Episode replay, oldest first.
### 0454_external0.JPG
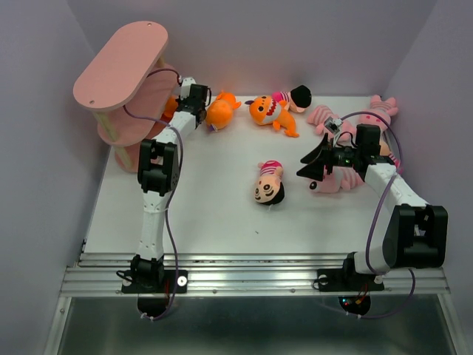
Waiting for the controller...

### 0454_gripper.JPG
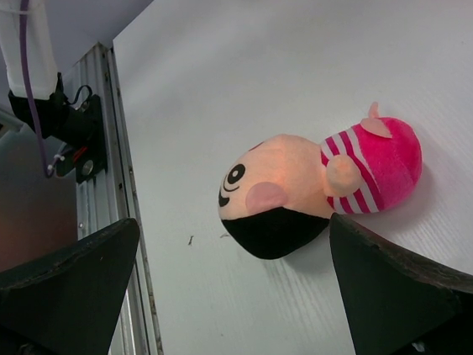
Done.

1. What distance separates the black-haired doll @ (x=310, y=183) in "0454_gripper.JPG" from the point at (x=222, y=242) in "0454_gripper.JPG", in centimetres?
It comes to 15.8cm.
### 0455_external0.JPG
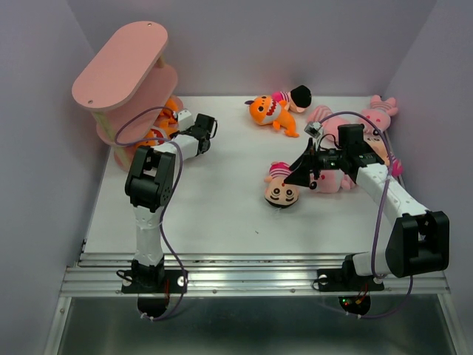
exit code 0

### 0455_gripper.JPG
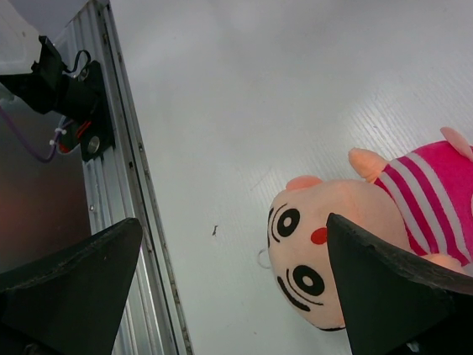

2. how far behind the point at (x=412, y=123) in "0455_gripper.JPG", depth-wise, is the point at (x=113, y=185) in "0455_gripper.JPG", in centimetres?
20.6cm.
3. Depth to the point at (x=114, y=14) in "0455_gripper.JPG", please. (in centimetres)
I'd say 63.9cm.
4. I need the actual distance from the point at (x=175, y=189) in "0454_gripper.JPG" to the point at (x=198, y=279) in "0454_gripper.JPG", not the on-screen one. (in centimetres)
Estimated: 13.1cm.
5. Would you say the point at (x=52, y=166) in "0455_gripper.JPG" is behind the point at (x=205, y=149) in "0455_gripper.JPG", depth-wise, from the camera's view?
Yes.
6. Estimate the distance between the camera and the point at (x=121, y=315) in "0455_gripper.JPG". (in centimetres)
It's 12.5cm away.
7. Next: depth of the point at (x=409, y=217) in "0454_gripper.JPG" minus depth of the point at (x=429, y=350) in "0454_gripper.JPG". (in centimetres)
20.8cm more distance.
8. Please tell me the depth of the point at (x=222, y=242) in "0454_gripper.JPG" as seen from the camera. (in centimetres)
Maybe 37.4cm.
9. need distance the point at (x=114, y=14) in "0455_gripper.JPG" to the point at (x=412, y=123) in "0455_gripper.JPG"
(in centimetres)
My estimate is 58.6cm.
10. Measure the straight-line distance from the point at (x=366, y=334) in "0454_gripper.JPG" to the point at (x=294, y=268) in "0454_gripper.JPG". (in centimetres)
I get 21.6cm.
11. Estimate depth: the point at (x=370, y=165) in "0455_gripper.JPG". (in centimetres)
Roughly 24.4cm from the viewpoint.
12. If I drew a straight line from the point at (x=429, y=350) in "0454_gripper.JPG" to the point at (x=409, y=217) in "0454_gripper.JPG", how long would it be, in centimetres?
Around 23.4cm.
